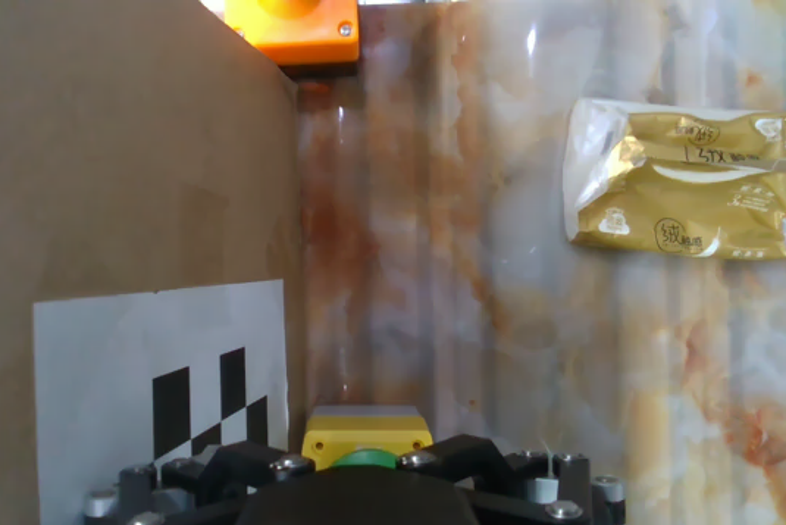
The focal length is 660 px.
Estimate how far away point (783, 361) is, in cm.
42.7
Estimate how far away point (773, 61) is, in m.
0.43
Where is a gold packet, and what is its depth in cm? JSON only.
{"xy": [694, 183], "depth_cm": 39.4}
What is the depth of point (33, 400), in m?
0.17
